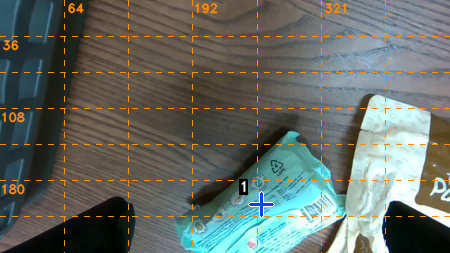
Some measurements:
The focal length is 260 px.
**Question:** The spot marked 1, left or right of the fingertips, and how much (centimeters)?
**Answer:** right 0.6 cm

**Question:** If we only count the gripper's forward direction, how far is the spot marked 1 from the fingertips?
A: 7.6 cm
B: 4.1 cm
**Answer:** A

